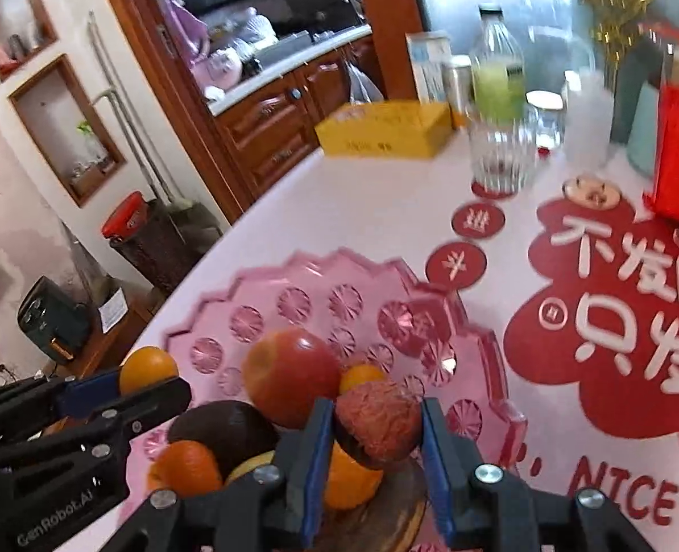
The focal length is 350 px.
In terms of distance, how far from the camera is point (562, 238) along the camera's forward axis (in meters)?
0.289

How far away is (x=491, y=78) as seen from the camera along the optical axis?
1.191 ft

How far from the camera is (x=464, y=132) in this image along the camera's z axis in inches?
18.45

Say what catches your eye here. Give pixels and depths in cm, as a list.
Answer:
- rough reddish lychee-like fruit (380, 424): 10.2 cm
- dark avocado-like fruit (223, 428): 20.2 cm

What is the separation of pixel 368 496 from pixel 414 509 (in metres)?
0.025

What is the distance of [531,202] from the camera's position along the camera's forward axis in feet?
1.090

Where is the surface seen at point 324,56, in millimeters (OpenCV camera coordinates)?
(-98, -1052, 1421)

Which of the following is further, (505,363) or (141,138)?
(141,138)

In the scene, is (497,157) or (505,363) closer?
(505,363)

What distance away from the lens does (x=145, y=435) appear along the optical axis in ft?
0.716

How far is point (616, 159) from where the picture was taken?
0.347 metres

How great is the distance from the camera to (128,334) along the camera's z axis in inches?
44.02

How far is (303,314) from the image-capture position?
10.60 inches

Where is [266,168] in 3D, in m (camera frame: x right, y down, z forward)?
(-0.303, -0.444, 1.371)

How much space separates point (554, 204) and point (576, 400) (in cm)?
22.4

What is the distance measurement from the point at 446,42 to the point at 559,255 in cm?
38.8

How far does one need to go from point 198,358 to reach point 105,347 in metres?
1.089

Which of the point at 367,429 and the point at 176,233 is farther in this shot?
the point at 176,233
